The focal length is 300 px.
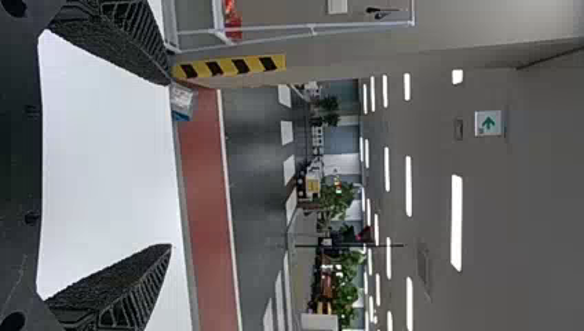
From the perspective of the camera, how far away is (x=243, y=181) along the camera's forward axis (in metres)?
3.76

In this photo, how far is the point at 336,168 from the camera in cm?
1220.1

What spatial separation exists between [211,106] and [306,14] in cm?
135.3

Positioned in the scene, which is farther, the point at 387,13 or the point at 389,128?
the point at 389,128

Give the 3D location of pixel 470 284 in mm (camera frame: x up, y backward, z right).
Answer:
(-1469, -3601, 2171)

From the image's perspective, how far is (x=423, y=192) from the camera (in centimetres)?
534.1

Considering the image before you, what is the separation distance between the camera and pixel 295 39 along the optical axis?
1.94 meters

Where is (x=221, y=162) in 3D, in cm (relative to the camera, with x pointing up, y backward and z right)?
(2.2, -305.1, -72.6)

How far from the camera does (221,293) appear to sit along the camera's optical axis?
2896mm

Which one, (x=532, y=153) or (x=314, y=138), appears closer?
(x=532, y=153)

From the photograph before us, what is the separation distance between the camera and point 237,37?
186.2 centimetres

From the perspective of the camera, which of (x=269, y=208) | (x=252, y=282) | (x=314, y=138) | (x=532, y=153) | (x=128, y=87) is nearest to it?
(x=128, y=87)

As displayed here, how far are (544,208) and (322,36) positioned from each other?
2141 millimetres

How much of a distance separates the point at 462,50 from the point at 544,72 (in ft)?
2.92

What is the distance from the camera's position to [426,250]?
17.204ft

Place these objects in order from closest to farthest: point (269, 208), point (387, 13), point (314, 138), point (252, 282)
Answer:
point (387, 13) < point (252, 282) < point (269, 208) < point (314, 138)

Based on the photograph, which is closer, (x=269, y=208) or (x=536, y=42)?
(x=536, y=42)

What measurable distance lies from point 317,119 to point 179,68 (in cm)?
1015.6

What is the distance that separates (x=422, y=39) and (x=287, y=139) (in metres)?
5.78

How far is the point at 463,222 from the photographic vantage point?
3.73 m

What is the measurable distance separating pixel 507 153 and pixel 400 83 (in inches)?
168.99

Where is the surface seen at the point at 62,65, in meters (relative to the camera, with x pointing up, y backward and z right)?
(0.106, -0.318, -0.247)

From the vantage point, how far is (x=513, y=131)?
2638mm
